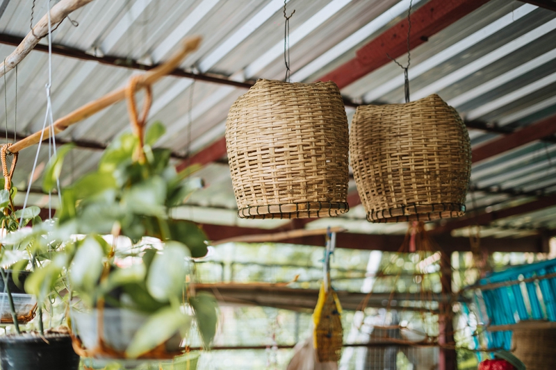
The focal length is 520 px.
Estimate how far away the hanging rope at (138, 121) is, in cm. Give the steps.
Opposite edges: (138, 74), (138, 162)
Physical span ≈ 12.4 cm
Span in the image = 162 - 74 = 88 px
Distance from the camera = focal length * physical span / span in the image = 520 * 12.4 / 88 = 73.3 cm
